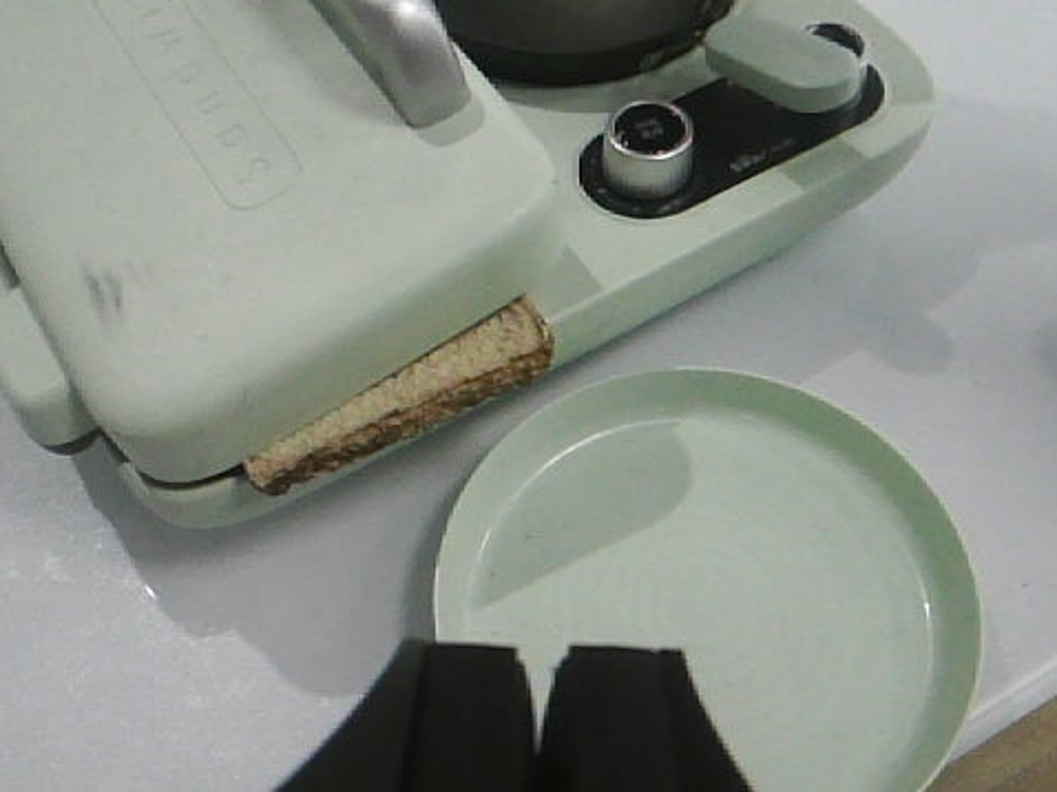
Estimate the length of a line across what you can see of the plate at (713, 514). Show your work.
Actual size ≈ 18.1 cm
Opposite edges: (498, 446), (963, 715)
Apparent size = sqrt((963 - 498)^2 + (715 - 446)^2) = 537 px
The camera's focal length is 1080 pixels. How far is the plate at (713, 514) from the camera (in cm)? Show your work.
Depth = focal length * actual size / apparent size = 1080 * 18.1 / 537 = 36.4 cm
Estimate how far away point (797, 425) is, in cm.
41.2
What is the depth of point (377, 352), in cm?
33.7
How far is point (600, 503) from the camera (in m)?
0.403
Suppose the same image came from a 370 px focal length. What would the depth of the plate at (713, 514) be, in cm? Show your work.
Depth = focal length * actual size / apparent size = 370 * 18.1 / 537 = 12.5 cm
